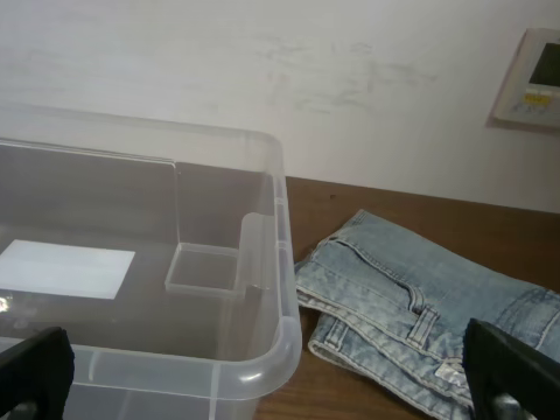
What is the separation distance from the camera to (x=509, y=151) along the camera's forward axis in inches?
24.82

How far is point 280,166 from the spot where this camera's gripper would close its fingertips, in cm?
22.8

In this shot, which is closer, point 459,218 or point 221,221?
point 221,221

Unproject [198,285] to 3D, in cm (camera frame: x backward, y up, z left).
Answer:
(-36.5, -7.3, 7.9)

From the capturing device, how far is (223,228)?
0.40 meters

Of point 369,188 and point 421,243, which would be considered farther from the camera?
point 369,188

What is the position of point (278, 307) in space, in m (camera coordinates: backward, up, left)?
(-0.171, -0.044, 0.001)

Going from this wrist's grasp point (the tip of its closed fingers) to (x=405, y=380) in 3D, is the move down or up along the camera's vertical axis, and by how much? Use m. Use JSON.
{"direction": "down", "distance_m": 0.091}

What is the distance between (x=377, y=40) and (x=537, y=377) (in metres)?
0.56

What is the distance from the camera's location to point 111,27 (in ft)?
1.73

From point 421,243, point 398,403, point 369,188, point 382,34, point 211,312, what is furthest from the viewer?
point 369,188

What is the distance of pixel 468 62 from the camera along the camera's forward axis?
564 millimetres

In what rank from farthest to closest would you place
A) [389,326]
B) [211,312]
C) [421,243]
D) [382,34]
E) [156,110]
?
1. [156,110]
2. [382,34]
3. [421,243]
4. [211,312]
5. [389,326]

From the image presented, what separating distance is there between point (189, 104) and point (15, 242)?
319mm

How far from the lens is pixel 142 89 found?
56.9cm

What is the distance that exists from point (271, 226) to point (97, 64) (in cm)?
46.7

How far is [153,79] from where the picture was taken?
562 millimetres

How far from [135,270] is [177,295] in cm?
5.5

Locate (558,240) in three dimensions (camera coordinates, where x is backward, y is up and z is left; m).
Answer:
(-0.583, -0.045, -0.407)

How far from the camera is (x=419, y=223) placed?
0.56 m

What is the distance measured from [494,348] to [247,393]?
3.61 inches

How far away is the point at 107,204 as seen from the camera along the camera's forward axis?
1.256 ft

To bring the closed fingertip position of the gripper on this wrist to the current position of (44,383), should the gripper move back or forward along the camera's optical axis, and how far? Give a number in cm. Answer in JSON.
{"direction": "back", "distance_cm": 2.0}

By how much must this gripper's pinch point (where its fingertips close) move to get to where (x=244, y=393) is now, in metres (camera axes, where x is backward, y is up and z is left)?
(-0.046, -0.034, 0.006)

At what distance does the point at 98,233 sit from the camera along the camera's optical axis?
39.9 cm

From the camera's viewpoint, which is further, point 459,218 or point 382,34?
point 459,218

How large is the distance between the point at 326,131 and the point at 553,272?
356mm
